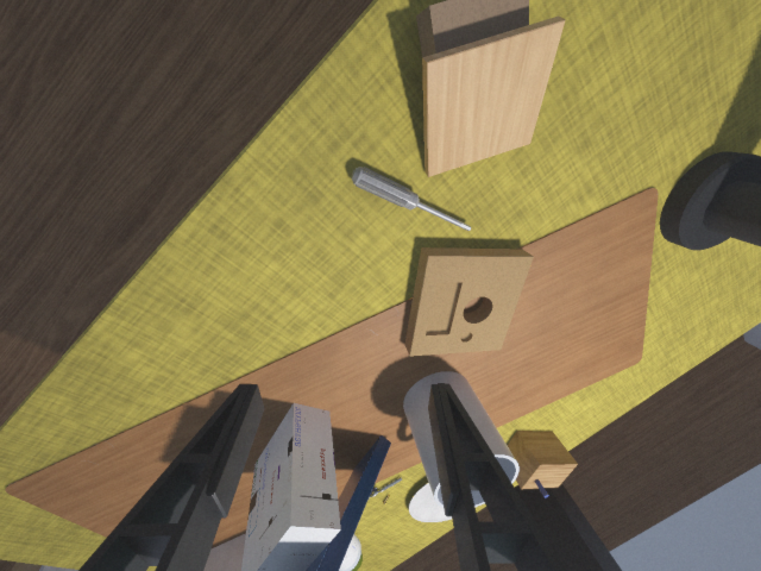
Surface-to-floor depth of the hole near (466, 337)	4 millimeters
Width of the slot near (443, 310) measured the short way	24 millimeters
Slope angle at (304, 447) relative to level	90°
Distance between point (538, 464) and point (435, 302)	284 millimeters
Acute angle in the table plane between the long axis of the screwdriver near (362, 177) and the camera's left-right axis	27°
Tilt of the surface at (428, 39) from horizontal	89°
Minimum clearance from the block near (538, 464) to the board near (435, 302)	188 millimeters
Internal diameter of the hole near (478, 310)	29 millimeters
